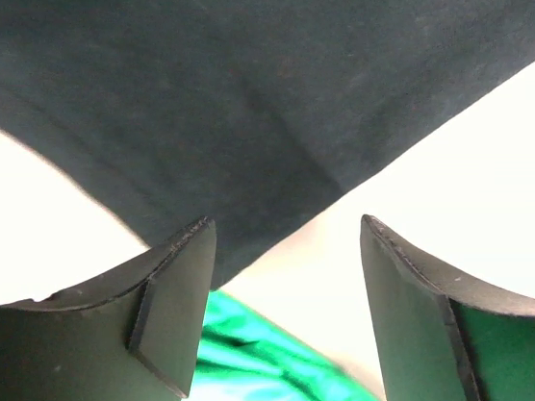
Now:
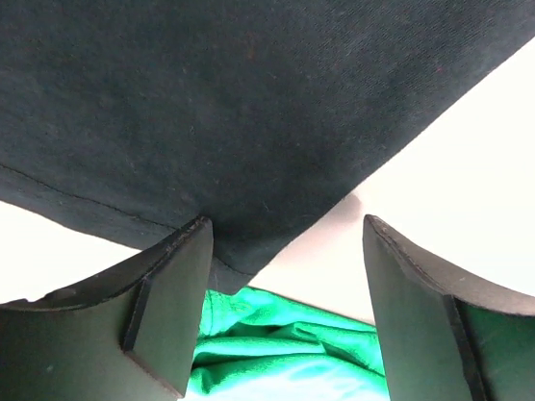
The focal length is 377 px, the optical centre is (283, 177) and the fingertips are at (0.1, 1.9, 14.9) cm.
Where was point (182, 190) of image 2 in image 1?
[194, 179]
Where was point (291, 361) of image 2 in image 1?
[249, 376]
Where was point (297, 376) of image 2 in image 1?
[252, 398]
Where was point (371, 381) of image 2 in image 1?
out of view
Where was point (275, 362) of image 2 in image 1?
[235, 373]
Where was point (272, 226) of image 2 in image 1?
[262, 226]
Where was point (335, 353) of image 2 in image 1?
[292, 380]
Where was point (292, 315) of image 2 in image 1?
[259, 332]
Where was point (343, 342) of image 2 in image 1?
[301, 372]
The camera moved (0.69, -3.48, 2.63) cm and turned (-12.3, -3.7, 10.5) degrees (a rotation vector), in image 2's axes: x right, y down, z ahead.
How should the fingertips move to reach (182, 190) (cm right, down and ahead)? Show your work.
Same point in image 1: (194, 179)
Lens distortion: small
With the camera's turn undone = (194, 179) rotated by (12.3, 3.7, -10.5) degrees = (212, 112)
Parallax in y = 112 - 190 = -78 px
Pixels from centre = 112 - 177 = -65 px
Depth = (focal length * move down - pixels from centre * move ahead) / parallax = (377 * (-3.48) - (-65) * 2.63) / (-78) = (-1311.96 - (-170.95)) / (-78) = -1141.01 / (-78) = 14.6 cm
Right of the camera = (x - centre x) * depth / focal length = (182 - 283) * 14.6 / 377 = -3.9 cm
Down from the camera = (y - centre y) * depth / focal length = (190 - 177) * 14.6 / 377 = 0.5 cm
Offset = (right, down, depth) - fingertips = (-3.9, 0.5, 14.6) - (0.1, 1.9, 14.9) = (-4.0, -1.4, -0.3) cm
Between the fingers? maybe
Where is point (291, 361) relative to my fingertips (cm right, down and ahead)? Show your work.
Same point in image 1: (249, 376)
Lens distortion: small
With the camera's turn undone = (249, 376) rotated by (12.3, 3.7, -10.5) degrees = (302, 282)
Parallax in y = 282 - 361 = -79 px
Pixels from centre = 282 - 177 = 105 px
Depth = (focal length * move down - pixels from centre * move ahead) / parallax = (377 * (-3.48) - 105 * 2.63) / (-79) = (-1311.96 - 276.15) / (-79) = -1588.11 / (-79) = 20.1 cm
Right of the camera = (x - centre x) * depth / focal length = (291 - 283) * 20.1 / 377 = 0.4 cm
Down from the camera = (y - centre y) * depth / focal length = (361 - 177) * 20.1 / 377 = 9.8 cm
Offset = (right, down, depth) - fingertips = (0.4, 9.8, 20.1) - (0.1, 1.9, 14.9) = (0.3, 7.9, 5.2) cm
Between the fingers? no
